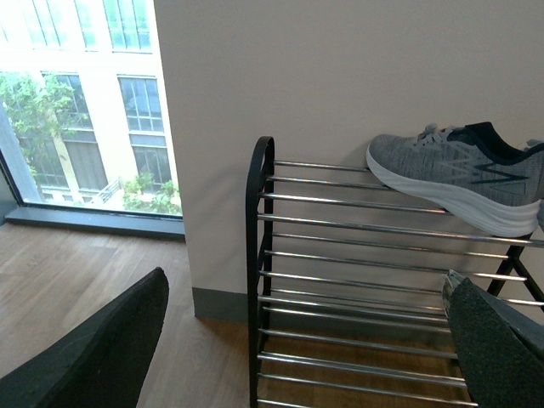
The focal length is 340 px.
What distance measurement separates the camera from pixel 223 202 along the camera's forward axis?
645 mm

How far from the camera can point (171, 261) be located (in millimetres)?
1054

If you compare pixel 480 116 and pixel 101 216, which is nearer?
pixel 480 116

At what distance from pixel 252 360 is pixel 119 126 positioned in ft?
2.755

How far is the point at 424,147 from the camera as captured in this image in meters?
0.427

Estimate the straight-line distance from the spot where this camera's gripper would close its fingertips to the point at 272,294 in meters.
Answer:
0.646

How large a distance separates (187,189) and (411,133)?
0.402 m

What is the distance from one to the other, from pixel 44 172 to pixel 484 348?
1.418m

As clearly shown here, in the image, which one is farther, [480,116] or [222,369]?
[222,369]

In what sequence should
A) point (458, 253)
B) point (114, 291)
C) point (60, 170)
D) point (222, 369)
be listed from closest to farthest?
point (458, 253) < point (222, 369) < point (114, 291) < point (60, 170)

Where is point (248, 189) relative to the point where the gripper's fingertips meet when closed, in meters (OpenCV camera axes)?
(-0.036, -0.045, 0.303)

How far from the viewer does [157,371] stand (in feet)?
2.459

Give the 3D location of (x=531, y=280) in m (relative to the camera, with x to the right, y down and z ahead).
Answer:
(0.400, 0.110, 0.516)

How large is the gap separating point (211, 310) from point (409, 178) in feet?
1.951

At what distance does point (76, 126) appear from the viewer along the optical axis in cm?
107.0

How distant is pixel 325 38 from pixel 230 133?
0.204 metres

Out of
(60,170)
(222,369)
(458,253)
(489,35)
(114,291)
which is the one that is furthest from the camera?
(60,170)

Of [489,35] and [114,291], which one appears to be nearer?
[489,35]

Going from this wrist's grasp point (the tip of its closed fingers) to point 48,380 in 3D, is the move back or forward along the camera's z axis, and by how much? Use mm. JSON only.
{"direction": "back", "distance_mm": 42}

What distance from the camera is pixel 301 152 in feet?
1.835

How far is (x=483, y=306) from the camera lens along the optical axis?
81mm

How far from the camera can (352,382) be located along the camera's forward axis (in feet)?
2.414

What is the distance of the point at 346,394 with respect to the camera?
710mm

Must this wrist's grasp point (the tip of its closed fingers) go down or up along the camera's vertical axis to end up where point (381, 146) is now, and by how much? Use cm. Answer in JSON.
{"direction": "up", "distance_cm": 10.9}

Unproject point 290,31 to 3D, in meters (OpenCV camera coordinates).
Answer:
(0.026, -0.243, 0.464)

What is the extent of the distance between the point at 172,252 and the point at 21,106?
65.2 cm

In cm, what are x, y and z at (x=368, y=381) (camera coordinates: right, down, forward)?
(21.3, 37.8, 73.8)
